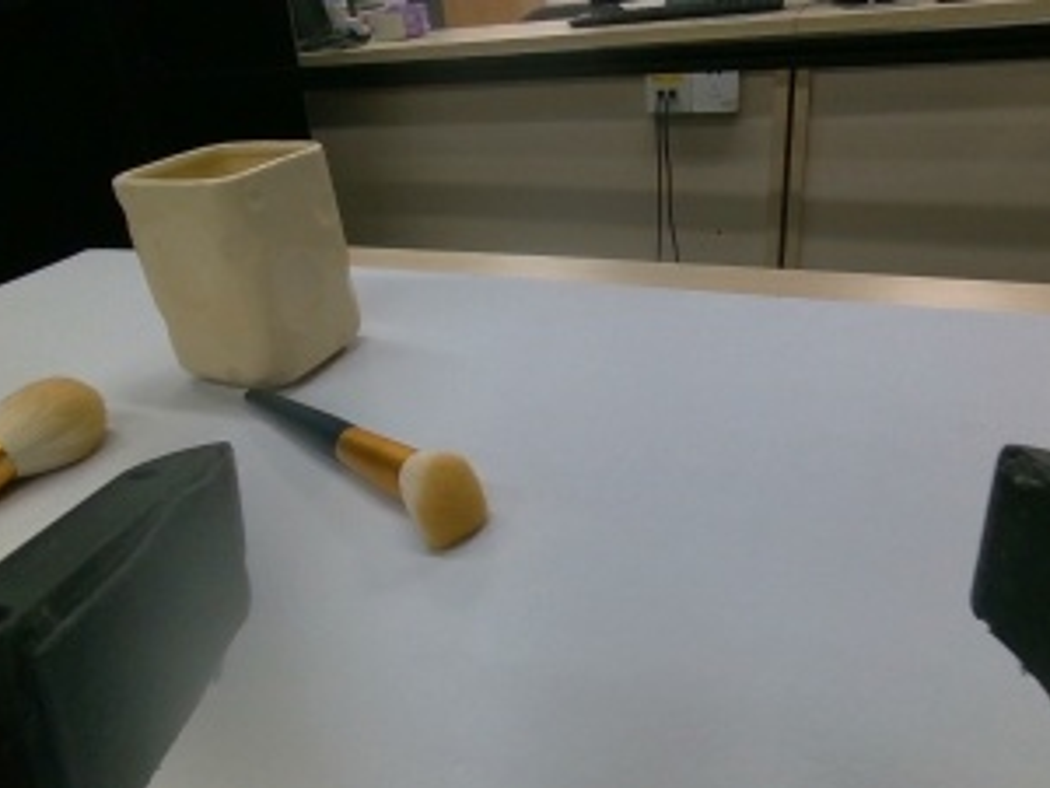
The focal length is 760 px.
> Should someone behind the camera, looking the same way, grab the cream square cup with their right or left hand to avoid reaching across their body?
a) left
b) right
a) left
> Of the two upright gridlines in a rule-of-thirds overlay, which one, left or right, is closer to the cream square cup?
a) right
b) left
b) left
